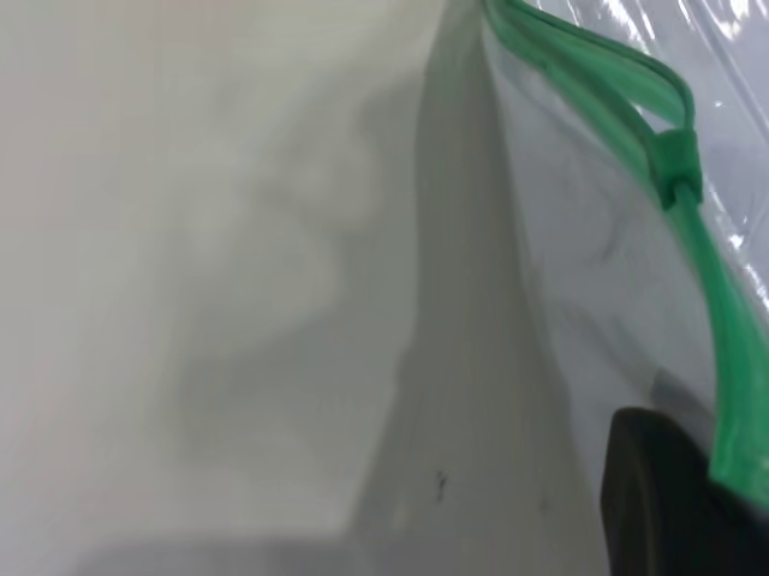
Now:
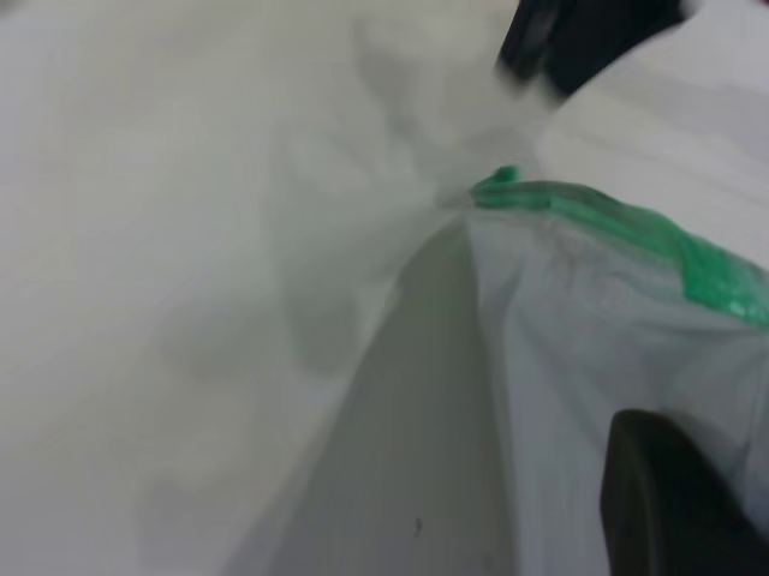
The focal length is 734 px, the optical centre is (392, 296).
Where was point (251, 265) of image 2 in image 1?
[153, 141]
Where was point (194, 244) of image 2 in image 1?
[63, 127]
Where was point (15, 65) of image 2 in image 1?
out of view
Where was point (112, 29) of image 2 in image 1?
out of view
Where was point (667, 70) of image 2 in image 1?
out of view
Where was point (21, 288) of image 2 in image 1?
out of view
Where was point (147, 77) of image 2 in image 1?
out of view
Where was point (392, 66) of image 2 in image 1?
out of view
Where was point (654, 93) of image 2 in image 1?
out of view
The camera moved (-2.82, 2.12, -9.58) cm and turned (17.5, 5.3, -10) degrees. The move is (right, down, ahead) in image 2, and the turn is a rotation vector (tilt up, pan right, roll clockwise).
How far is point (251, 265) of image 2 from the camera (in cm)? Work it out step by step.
In image 1: (153, 141)
Lens distortion: small
Without the rotation = (153, 141) rotated by (-17.5, -5.3, 10) degrees = (94, 320)
Parallax in x = 94 - 251 = -157 px
Pixels from centre = 94 - 392 = -298 px
Depth = (focal length * move right - pixels from centre * move ahead) / parallax = (734 * (-2.82) - (-298) * (-9.58)) / (-157) = (-2069.88 - 2854.84) / (-157) = -4924.72 / (-157) = 31.4 cm
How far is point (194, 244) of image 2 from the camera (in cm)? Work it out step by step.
In image 1: (63, 127)
Lens distortion: small
Without the rotation = (63, 127) rotated by (-17.5, -5.3, 10) degrees = (7, 290)
Parallax in x = 7 - 194 = -187 px
Pixels from centre = 7 - 392 = -385 px
Depth = (focal length * move right - pixels from centre * move ahead) / parallax = (734 * (-2.82) - (-385) * (-9.58)) / (-187) = (-2069.88 - 3688.3) / (-187) = -5758.18 / (-187) = 30.8 cm
